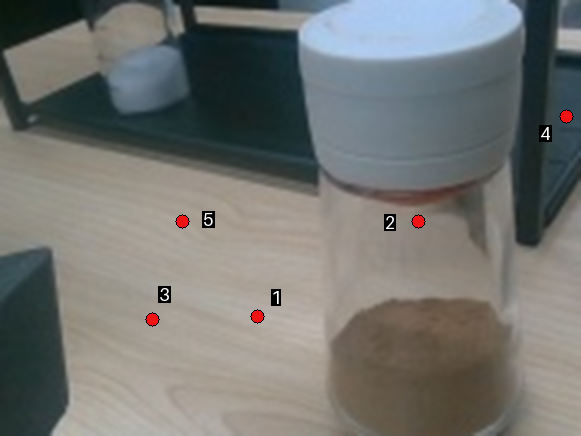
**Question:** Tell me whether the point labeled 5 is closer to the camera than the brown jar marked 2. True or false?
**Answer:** False.

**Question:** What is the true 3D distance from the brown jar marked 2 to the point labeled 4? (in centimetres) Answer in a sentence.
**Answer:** Measured point to point, the brown jar marked 2 and the point labeled 4 are 28.9 cm apart.

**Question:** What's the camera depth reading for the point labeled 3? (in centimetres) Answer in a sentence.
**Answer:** In this image, the depth of the point labeled 3 is roughly 34.0 cm.

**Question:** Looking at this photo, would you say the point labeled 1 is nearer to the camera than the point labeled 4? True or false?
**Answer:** True.

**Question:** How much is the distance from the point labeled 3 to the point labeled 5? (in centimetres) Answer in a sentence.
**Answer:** The segment joining the point labeled 3 and the point labeled 5 has a length of 9.0 cm.

